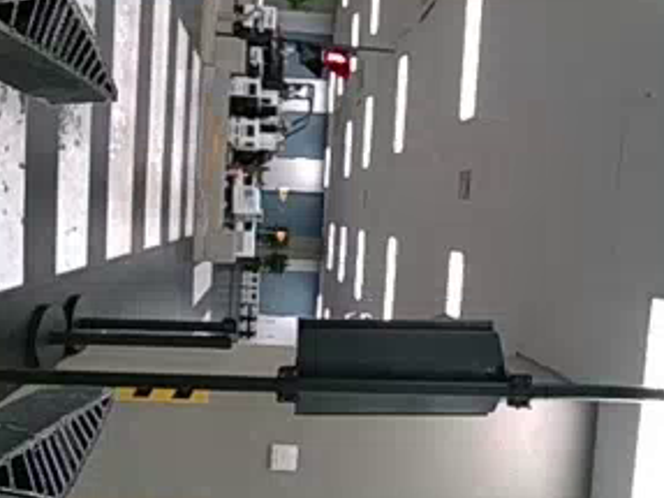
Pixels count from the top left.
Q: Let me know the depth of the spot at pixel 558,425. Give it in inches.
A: 93.8 in from the camera.
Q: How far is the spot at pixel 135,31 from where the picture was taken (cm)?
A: Around 328.5 cm.
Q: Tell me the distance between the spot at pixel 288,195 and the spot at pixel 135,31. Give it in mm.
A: ~7035 mm
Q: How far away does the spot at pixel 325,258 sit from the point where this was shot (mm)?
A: 10427 mm from the camera.
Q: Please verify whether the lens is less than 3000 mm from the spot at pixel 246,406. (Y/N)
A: Y.
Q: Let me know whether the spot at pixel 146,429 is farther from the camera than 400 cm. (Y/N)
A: N.
